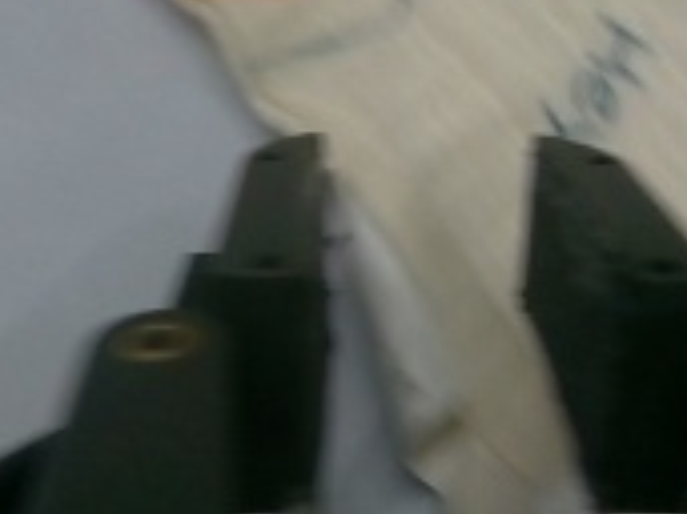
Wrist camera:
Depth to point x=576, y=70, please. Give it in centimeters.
about 13.5 centimetres
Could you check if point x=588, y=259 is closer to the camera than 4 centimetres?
no
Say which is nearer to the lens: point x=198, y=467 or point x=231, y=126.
point x=198, y=467
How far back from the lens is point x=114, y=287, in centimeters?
about 12.1 centimetres
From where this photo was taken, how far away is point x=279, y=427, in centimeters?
about 8.1 centimetres
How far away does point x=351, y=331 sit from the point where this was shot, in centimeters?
about 10.7 centimetres
